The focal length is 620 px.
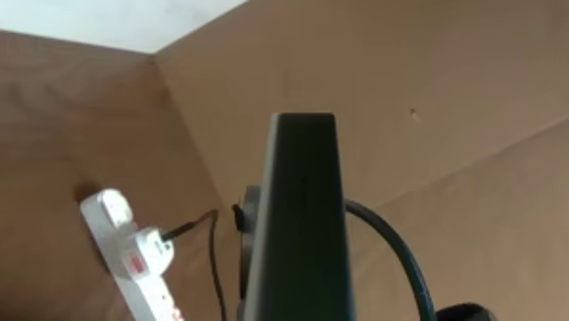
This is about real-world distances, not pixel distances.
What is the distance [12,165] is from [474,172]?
0.691 m

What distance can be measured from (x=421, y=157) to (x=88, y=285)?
58.2 centimetres

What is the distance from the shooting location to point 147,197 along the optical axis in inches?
33.14

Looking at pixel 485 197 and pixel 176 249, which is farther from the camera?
pixel 485 197

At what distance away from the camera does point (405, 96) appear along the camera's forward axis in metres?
1.007

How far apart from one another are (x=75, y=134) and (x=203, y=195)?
0.330 metres

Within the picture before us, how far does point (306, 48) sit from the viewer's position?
1.036m

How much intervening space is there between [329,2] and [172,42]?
11.29 inches

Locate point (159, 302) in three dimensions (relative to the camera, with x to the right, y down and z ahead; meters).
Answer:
(-0.137, 0.156, 0.688)

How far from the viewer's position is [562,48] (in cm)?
94.8

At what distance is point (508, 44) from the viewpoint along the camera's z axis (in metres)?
0.965

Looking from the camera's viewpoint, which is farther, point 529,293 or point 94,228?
point 529,293

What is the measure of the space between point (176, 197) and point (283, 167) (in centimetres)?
84.8

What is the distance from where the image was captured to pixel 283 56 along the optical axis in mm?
1047

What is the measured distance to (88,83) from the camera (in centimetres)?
82.9

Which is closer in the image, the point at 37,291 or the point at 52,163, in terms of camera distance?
the point at 37,291

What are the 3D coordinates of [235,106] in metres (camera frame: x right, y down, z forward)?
(-0.084, -0.095, 1.076)

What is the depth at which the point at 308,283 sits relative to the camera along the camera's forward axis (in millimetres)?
81

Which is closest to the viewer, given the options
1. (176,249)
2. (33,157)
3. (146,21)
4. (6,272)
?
(6,272)

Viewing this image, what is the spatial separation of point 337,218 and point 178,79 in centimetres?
103.6

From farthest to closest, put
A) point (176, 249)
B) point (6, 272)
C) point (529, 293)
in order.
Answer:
1. point (529, 293)
2. point (176, 249)
3. point (6, 272)

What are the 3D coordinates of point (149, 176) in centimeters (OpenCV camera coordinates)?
(-18.9, 2.2, 87.6)

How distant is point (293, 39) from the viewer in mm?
1040
